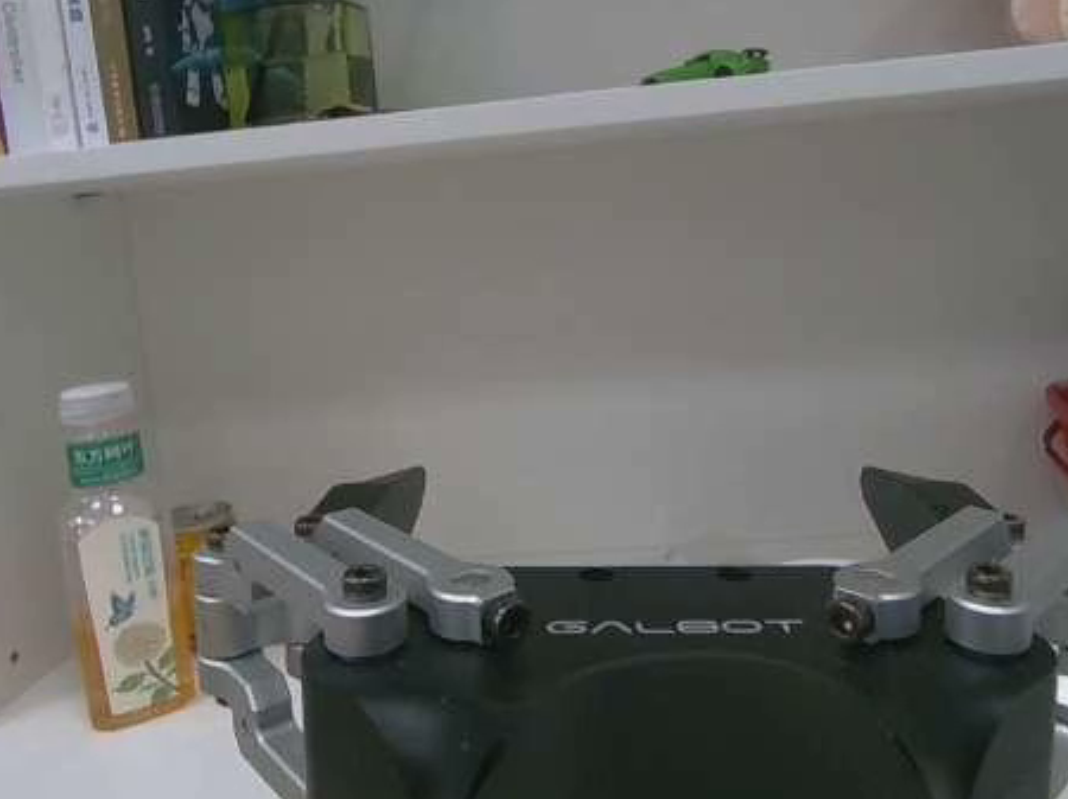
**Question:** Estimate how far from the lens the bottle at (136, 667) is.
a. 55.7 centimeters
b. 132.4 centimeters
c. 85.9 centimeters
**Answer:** a

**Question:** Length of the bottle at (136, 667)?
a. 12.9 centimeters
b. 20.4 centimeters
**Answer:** b

